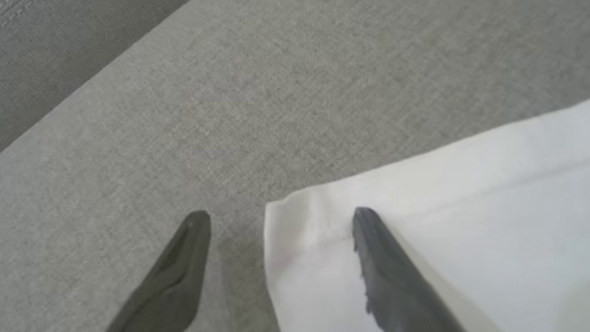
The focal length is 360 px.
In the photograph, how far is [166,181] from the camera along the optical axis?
11.9cm

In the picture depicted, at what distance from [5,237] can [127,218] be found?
0.053 meters

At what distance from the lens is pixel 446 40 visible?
0.406ft

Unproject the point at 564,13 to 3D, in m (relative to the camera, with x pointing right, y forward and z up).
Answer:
(0.087, 0.121, 0.049)

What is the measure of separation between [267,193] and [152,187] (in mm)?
40

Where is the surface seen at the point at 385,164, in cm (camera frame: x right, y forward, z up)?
(2.7, 10.9, 0.0)

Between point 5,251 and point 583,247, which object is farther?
point 5,251

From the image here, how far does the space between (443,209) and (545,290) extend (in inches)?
1.19

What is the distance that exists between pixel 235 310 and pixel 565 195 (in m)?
0.093

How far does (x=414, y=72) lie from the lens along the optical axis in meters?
0.120

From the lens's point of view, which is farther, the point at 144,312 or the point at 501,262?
the point at 501,262

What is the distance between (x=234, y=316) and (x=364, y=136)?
0.214 feet

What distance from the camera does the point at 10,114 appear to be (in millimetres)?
238

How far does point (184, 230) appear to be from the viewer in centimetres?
9.1

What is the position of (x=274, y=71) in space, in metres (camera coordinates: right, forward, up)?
(-0.007, 0.131, 0.034)

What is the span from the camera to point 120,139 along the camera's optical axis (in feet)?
0.438

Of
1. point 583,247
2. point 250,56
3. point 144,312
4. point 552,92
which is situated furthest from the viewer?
point 250,56

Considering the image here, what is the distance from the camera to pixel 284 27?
0.460 feet

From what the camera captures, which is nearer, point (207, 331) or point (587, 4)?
point (207, 331)

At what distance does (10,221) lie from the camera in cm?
12.9

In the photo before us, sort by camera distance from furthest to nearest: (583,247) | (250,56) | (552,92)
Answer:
(250,56) → (552,92) → (583,247)

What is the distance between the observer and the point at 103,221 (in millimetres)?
117
